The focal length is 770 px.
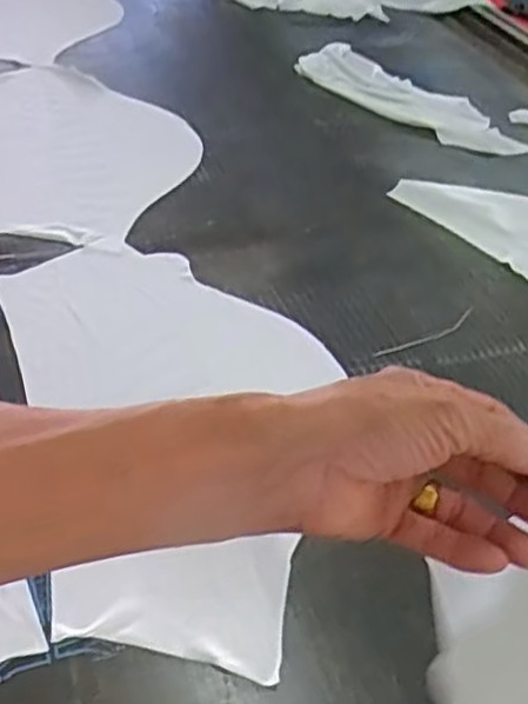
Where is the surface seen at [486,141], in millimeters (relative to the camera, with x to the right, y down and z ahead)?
(352, -333, 1241)

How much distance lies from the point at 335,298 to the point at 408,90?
684mm

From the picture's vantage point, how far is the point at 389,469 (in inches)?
12.76

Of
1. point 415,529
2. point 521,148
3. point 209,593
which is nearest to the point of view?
point 415,529

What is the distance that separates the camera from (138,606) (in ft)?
1.729

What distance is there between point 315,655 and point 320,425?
276 mm

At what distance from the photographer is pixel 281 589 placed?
1.824ft

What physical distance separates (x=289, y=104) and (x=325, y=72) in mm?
163

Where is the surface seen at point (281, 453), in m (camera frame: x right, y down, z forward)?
(0.007, 0.040, 0.310)

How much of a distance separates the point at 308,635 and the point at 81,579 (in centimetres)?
16.0

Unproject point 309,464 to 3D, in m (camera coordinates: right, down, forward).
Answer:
(0.018, 0.045, 0.312)

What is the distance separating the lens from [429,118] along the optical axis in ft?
4.177

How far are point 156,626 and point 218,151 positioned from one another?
77.6 cm

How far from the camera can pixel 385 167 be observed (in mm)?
1131

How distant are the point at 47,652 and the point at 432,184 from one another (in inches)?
32.12

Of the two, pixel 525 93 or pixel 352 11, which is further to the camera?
pixel 352 11

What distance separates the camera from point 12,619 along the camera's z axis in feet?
1.657

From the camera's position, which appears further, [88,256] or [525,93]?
[525,93]

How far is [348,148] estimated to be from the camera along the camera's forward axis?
1176 mm

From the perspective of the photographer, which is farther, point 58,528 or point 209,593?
point 209,593

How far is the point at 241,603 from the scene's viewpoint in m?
0.540

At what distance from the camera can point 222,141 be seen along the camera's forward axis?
115.3 cm

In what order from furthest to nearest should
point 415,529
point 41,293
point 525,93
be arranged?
point 525,93 > point 41,293 > point 415,529
